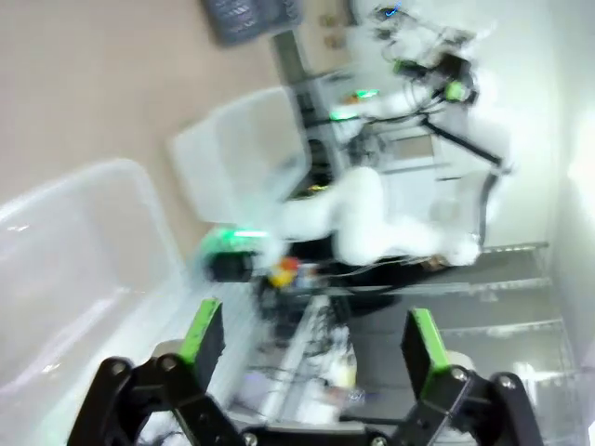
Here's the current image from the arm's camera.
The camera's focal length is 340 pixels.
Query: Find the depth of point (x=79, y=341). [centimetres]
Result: 38.9
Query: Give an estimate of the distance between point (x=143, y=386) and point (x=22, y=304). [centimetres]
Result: 37.0
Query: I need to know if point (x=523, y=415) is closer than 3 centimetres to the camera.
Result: no
